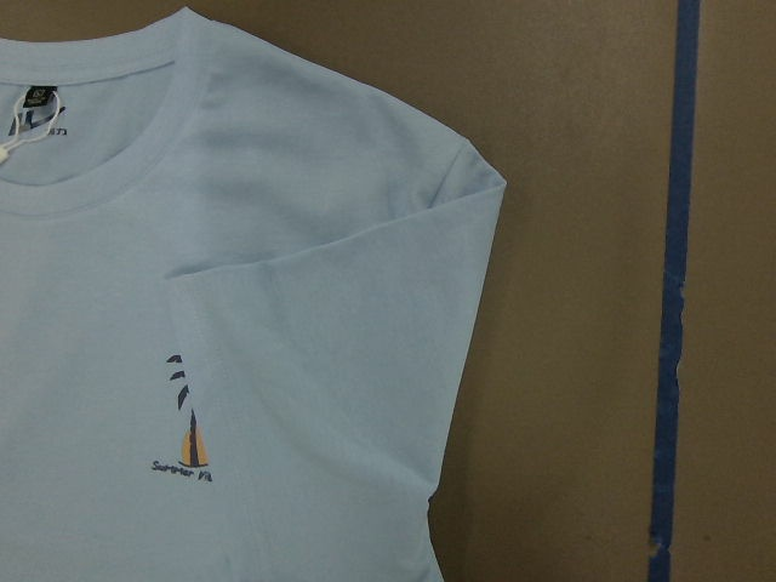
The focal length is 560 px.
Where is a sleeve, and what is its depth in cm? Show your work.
Location: (337, 340)
Endpoints: (216, 267), (472, 326)
Span in pixels = sqrt((472 - 216)**2 + (326 - 267)**2) = 263 px
Actual span ~ 13.7 cm
Depth = focal length * actual span / span in pixels = 560 * 13.7 / 263 = 29.2 cm
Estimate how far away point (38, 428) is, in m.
0.308
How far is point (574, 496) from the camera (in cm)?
27.3
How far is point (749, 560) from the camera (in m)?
0.263
